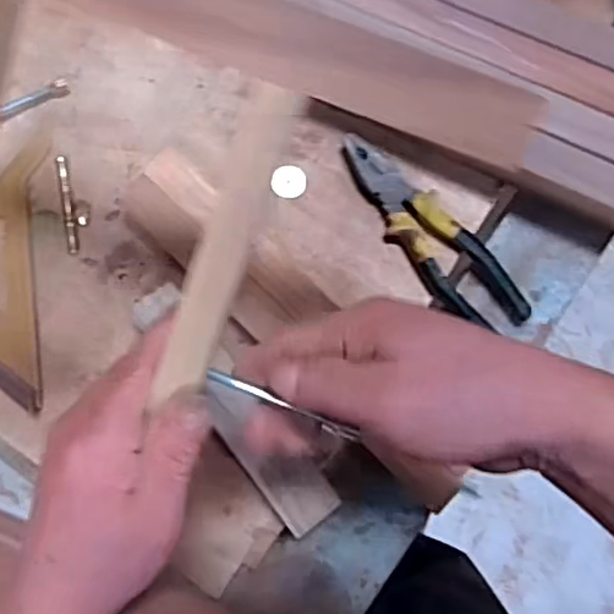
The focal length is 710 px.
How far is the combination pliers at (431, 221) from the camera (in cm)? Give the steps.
Edge pixels: (344, 142), (492, 327)
Physical size across the line of sight ≈ 18.6 cm
Size in pixels = sqrt((492 - 344)^2 + (327 - 142)^2) = 237 px
Depth = focal length * physical size / size in pixels = 710 * 18.6 / 237 = 55.7 cm
